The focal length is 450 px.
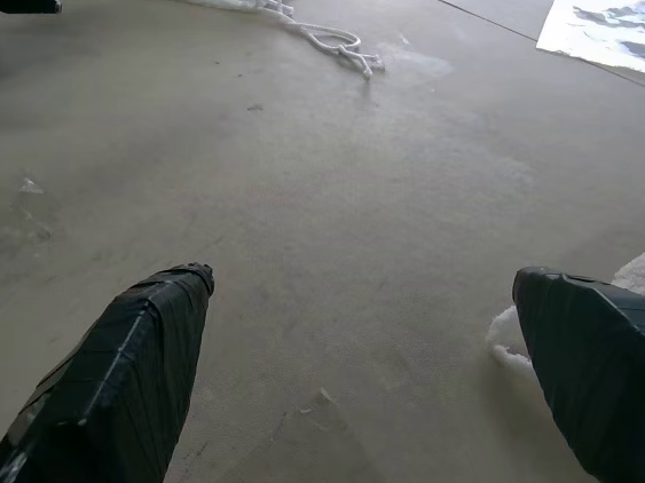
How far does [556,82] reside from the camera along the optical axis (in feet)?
0.840

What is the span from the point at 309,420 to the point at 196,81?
0.561 feet

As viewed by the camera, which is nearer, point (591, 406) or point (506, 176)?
point (591, 406)

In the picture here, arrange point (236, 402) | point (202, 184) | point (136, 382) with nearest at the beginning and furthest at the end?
1. point (136, 382)
2. point (236, 402)
3. point (202, 184)

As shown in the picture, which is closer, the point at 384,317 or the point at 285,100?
the point at 384,317

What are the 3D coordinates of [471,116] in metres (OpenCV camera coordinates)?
(0.074, -0.062, 0.226)

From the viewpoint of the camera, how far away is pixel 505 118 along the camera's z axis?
22.7 cm

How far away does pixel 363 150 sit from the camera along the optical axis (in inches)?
7.93

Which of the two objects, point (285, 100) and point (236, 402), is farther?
point (285, 100)

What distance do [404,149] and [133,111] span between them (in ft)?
0.407

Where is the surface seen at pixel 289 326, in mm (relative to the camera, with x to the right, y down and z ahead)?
(-10, 27, 142)

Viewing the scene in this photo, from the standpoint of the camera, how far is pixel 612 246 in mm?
175

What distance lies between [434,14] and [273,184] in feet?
0.655

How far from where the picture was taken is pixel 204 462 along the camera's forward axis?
11.3cm

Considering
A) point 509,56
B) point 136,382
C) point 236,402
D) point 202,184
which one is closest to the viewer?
point 136,382

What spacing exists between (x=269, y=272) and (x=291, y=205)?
0.109ft

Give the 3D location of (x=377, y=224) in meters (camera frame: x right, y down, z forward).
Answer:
(0.021, -0.006, 0.174)

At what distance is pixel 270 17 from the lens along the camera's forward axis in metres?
0.271

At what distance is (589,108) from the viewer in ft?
0.790

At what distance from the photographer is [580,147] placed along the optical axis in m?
0.217

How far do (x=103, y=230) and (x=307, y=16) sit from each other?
192 mm

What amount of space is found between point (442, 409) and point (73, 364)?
9.9 centimetres

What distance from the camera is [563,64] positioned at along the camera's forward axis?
27.2cm
